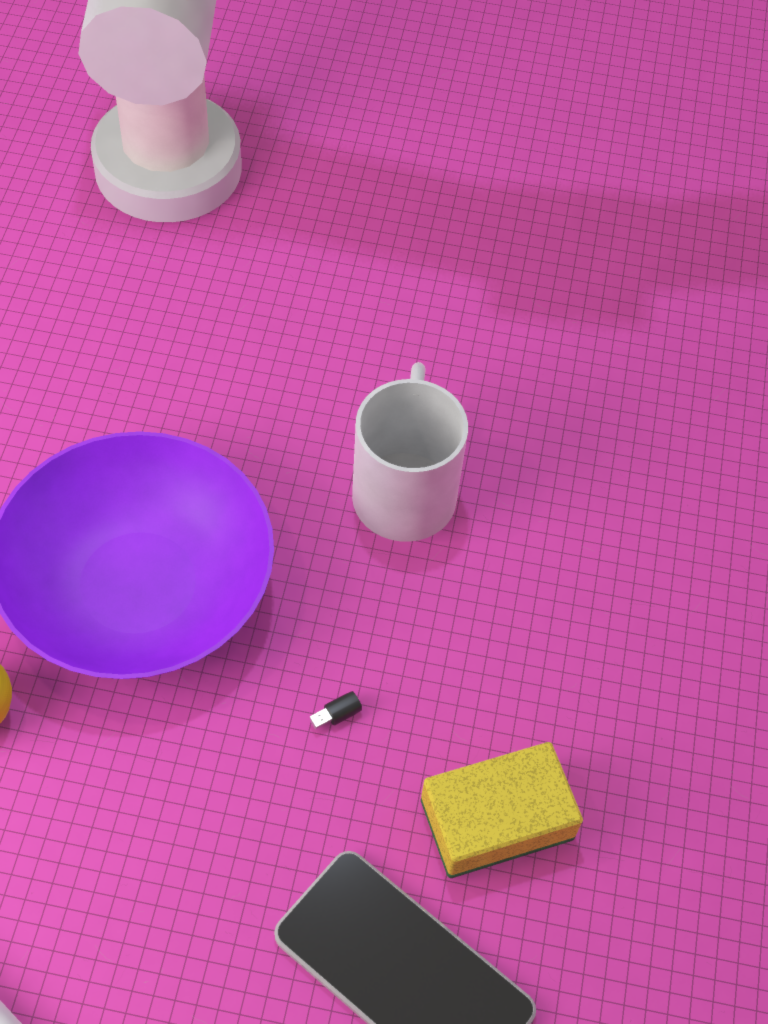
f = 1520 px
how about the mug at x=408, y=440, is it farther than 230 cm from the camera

Nope.

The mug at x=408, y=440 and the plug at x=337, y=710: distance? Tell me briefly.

Looks like 21.5 cm.

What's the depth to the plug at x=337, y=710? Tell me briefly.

Roughly 99.0 cm from the viewpoint.

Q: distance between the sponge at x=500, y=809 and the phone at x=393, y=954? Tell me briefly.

About 10.9 cm, straight-line.

